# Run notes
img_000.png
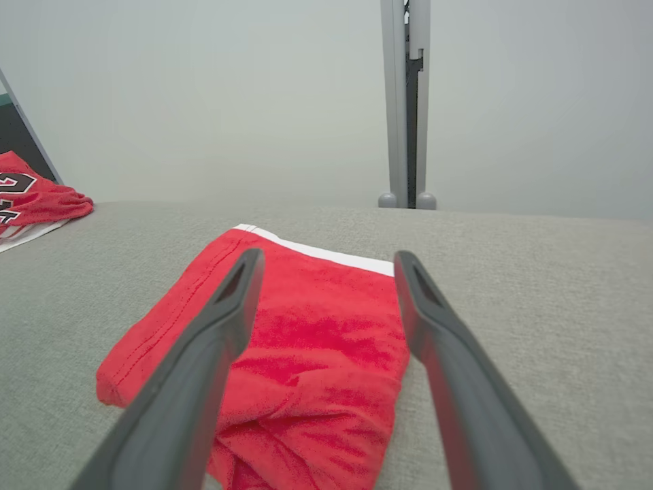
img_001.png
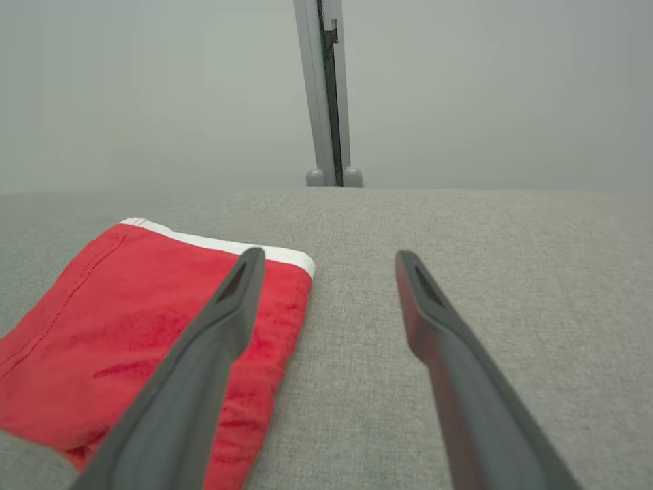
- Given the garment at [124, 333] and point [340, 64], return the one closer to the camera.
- the garment at [124, 333]
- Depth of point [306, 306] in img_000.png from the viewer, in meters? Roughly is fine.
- 0.20 meters
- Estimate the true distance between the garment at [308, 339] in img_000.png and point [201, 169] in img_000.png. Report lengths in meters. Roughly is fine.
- 0.73 meters
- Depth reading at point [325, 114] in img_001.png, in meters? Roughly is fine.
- 0.62 meters
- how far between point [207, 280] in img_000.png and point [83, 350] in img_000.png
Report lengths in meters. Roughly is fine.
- 0.13 meters
